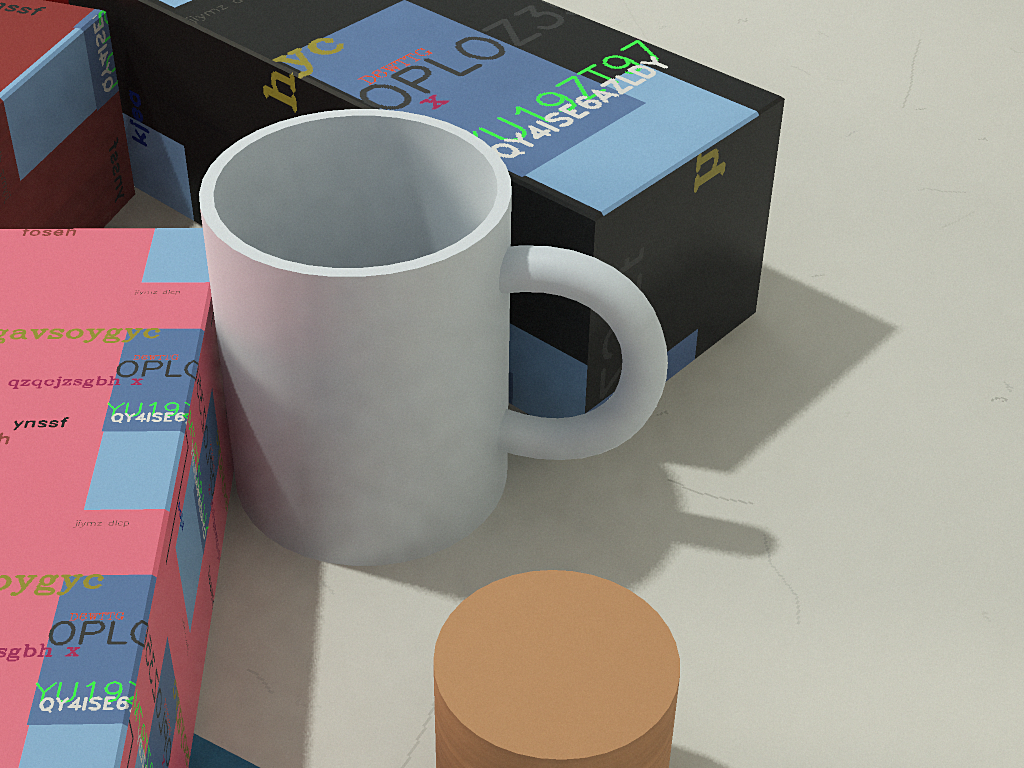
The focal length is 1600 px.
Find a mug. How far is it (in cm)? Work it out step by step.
Pixel: (394, 350)
Opposite edges: (219, 355), (647, 300)
Size in the image = sqrt((647 - 219)**2 + (355 - 300)**2) = 432 px
Physical size ~ 9.4 cm
Depth = focal length * physical size / size in the image = 1600 * 9.4 / 432 = 34.8 cm
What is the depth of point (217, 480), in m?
0.364
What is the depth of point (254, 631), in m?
0.352
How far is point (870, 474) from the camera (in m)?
0.395
